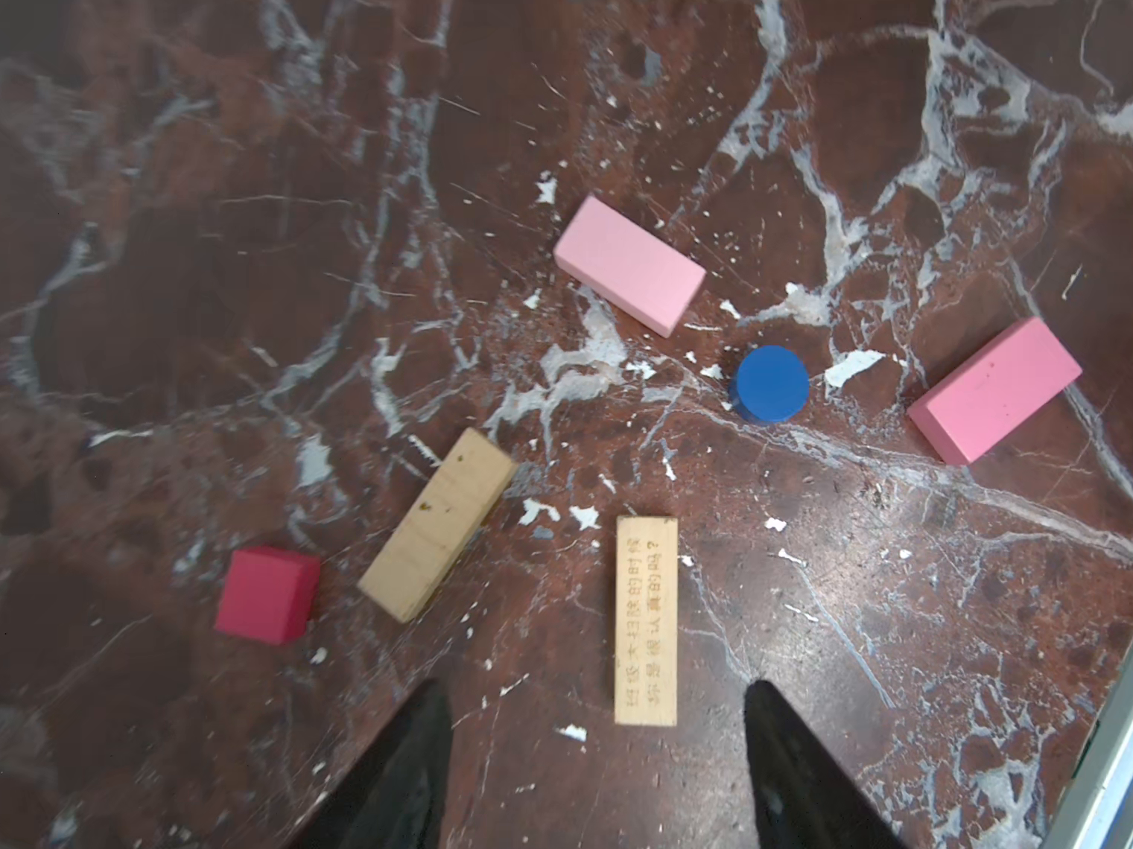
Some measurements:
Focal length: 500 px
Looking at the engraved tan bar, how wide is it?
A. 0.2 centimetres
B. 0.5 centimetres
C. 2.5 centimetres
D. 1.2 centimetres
C
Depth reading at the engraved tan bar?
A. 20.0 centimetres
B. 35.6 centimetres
A
